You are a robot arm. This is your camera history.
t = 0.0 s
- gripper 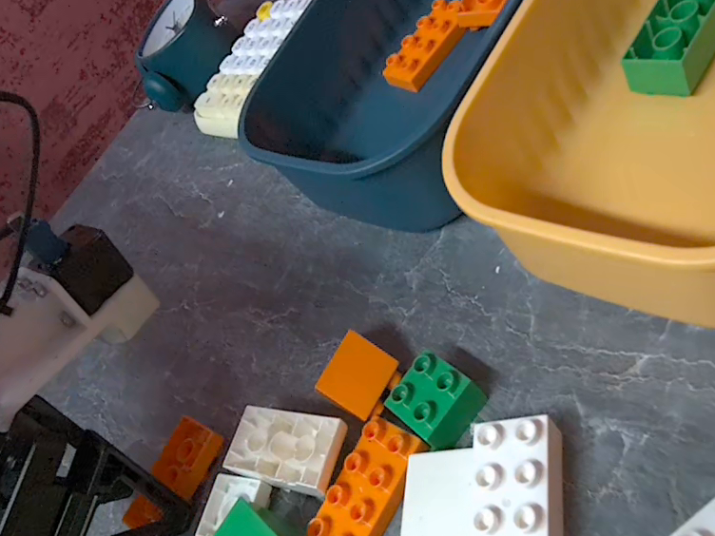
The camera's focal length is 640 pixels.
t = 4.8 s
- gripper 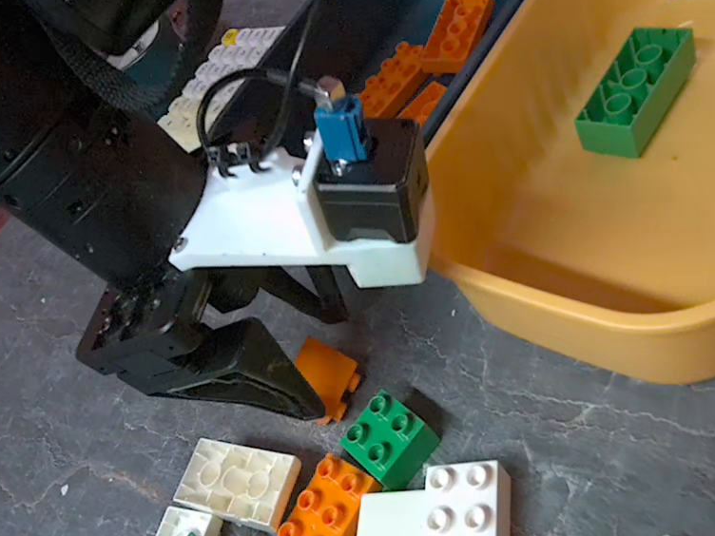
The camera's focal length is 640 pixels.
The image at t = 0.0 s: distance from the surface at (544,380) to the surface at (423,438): 2.3 inches
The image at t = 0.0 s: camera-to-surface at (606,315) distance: 10.7 inches
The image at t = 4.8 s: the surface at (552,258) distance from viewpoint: 12.3 inches
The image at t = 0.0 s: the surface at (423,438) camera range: 10.6 inches
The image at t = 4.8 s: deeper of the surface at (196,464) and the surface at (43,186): the surface at (196,464)
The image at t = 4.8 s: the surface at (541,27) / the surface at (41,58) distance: 9.1 inches
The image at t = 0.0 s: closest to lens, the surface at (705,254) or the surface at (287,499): the surface at (705,254)
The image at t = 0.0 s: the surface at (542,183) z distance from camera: 12.7 inches
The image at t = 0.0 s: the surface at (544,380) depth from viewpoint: 10.7 inches
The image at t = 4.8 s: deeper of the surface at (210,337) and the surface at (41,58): the surface at (210,337)
